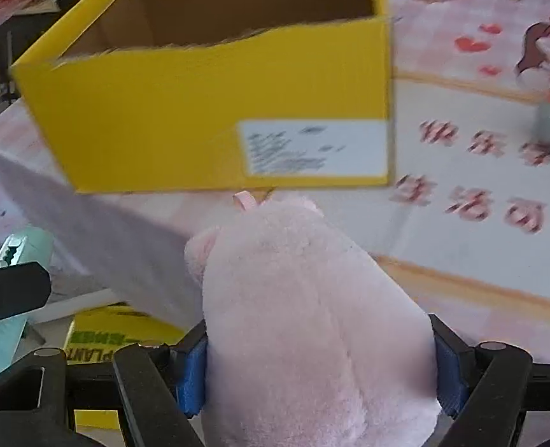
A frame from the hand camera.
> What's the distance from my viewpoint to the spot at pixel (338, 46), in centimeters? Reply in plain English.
Measured from the camera, the spot at pixel (338, 46) is 22.5 centimeters away.
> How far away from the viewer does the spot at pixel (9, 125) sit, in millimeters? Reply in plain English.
Along the camera's viewing axis, the spot at pixel (9, 125) is 448 millimeters out.
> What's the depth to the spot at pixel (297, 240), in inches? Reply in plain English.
From the lens, the spot at pixel (297, 240) is about 5.3 inches away.
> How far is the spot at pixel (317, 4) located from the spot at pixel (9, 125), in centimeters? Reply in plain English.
Between the spot at pixel (317, 4) and the spot at pixel (9, 125), the distance is 34.4 centimeters.
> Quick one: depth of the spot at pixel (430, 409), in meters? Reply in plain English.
The distance between the lens and the spot at pixel (430, 409) is 0.106 meters.
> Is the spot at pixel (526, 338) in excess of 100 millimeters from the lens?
yes
